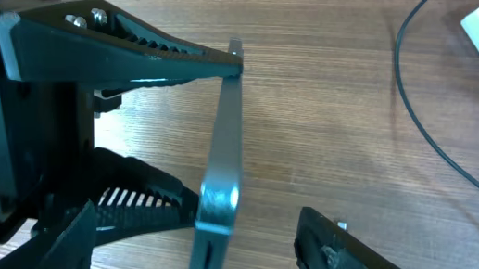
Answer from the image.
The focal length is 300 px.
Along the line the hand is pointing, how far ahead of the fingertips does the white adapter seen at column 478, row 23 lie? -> 24.8 cm.
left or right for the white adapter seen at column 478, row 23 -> Right.
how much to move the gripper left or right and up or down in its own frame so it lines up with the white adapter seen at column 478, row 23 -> Right: 29.0 cm, up: 2.5 cm.
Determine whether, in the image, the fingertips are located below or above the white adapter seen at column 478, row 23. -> Below.
